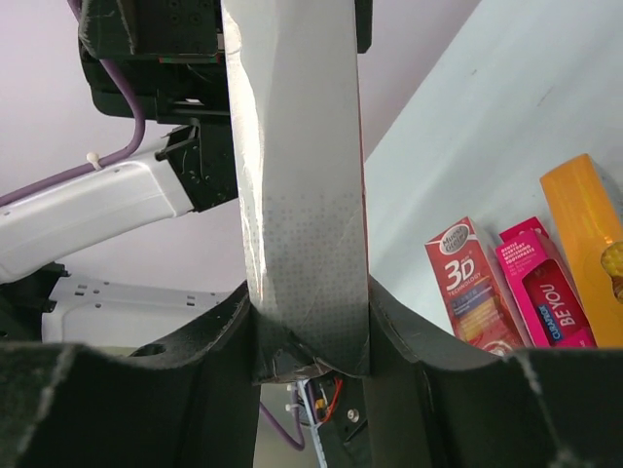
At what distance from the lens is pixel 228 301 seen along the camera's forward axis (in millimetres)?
108

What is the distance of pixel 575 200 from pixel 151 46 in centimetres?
30.6

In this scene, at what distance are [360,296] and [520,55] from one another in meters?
0.496

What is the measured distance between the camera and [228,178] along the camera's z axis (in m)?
0.302

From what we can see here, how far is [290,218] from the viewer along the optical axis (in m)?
0.106

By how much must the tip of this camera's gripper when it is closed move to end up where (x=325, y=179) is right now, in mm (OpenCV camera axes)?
(4, -33, -43)

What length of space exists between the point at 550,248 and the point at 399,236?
215 mm

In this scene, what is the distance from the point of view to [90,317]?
1.192ft

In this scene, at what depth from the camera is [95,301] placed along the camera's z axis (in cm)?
36.8

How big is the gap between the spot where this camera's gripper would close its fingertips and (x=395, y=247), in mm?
382

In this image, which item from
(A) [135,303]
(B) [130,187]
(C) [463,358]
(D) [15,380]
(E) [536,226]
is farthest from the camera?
(A) [135,303]

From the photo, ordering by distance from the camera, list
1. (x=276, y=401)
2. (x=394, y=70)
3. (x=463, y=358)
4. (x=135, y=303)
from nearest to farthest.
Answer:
(x=463, y=358), (x=135, y=303), (x=276, y=401), (x=394, y=70)

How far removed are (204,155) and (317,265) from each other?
21.1 cm

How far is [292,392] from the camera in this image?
546 mm

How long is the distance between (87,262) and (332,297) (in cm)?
71.1

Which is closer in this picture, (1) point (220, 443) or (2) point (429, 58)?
(1) point (220, 443)

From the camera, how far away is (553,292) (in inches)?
11.84

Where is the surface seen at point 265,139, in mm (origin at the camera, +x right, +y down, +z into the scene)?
(-14, -26, 104)

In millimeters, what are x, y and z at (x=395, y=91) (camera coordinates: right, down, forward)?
(140, -255, 667)

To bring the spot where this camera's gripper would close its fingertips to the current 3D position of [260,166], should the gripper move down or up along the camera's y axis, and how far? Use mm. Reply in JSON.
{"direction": "up", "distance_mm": 36}

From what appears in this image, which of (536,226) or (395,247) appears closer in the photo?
(536,226)

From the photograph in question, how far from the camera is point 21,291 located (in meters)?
0.339

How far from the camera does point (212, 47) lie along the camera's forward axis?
0.640 feet

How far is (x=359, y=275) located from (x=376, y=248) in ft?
1.461

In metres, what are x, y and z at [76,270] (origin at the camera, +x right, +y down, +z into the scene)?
(-0.435, 0.062, 0.686)

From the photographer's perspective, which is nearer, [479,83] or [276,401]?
[479,83]

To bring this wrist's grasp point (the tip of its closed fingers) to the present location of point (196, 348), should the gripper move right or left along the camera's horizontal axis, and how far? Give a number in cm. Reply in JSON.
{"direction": "left", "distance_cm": 2.3}
